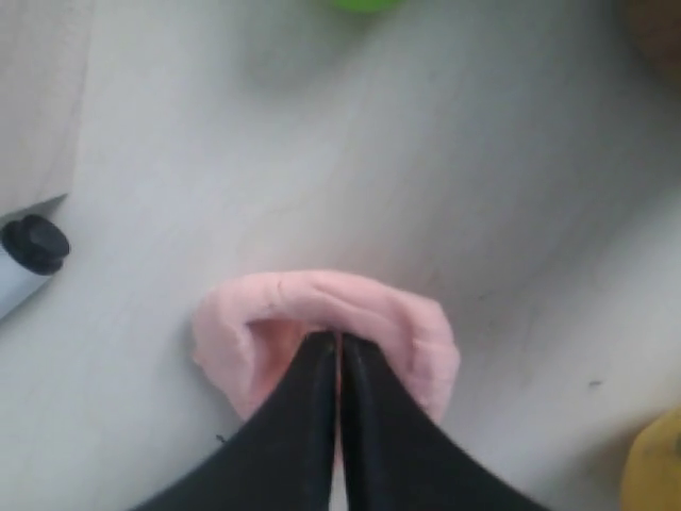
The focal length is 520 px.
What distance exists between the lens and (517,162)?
0.135m

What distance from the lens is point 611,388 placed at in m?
0.150

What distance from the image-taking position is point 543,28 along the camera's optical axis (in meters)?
0.128

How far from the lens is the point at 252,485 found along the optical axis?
0.203 feet

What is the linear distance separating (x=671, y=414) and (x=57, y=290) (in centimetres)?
15.9

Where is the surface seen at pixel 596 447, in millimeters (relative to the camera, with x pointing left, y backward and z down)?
(-75, -154, 63)

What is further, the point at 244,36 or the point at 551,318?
the point at 551,318

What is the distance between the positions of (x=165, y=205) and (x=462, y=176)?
76mm

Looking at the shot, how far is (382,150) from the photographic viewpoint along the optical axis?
13.2 cm

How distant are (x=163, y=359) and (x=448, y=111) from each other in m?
0.098

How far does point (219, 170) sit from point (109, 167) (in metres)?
0.027

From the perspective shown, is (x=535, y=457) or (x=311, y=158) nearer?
(x=311, y=158)

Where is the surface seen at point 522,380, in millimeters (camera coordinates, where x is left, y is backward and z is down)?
(-52, -148, 42)

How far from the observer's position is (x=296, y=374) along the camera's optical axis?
0.309ft

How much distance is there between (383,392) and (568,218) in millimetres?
79

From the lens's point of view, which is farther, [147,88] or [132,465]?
[132,465]

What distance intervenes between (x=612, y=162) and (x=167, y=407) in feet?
0.441

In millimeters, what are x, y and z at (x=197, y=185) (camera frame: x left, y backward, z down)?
(35, -131, -11)

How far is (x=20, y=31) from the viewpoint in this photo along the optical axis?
0.093 metres

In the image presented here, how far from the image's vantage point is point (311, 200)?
0.134 m

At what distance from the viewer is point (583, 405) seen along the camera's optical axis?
0.151 metres
